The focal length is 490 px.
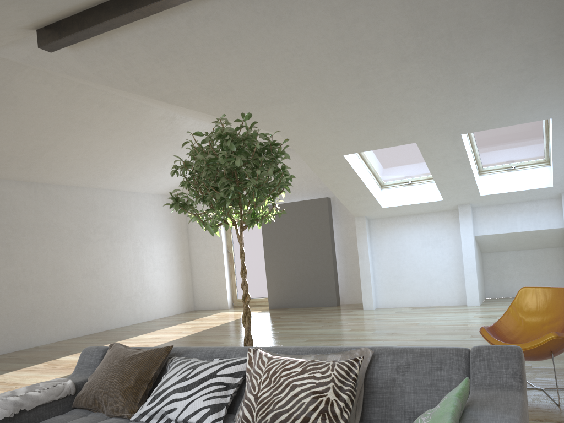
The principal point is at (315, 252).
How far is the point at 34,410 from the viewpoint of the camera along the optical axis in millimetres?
2513

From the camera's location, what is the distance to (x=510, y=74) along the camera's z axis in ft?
17.1

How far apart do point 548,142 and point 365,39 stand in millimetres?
3557

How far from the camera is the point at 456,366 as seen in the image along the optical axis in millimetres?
2058

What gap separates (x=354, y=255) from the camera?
33.2ft

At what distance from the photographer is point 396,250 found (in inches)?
350

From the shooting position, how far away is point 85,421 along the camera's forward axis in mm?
2441

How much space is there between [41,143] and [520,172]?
7.37 meters

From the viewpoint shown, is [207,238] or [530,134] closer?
[530,134]

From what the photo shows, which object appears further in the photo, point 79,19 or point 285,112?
point 285,112

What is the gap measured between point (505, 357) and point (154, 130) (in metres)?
7.82

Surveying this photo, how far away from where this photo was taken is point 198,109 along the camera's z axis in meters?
6.18

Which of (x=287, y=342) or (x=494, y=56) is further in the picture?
(x=287, y=342)

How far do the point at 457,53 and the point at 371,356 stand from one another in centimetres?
392

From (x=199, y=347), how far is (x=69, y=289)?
7201 mm

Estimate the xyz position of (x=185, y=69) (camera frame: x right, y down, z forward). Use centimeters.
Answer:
(-146, -204, 548)

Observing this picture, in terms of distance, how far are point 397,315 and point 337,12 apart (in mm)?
4834

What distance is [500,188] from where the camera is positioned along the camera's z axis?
25.4 feet

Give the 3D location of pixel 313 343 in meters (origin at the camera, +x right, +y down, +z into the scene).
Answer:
(-0.03, 1.15, 6.14)

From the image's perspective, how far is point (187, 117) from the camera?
27.3ft

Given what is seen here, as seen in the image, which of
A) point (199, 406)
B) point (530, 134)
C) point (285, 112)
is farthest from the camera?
point (530, 134)

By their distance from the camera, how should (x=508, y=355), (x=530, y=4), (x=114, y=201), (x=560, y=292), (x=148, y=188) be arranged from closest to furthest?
(x=508, y=355)
(x=560, y=292)
(x=530, y=4)
(x=114, y=201)
(x=148, y=188)

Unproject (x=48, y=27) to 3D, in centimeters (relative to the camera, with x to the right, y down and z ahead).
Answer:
(-269, -225, 491)
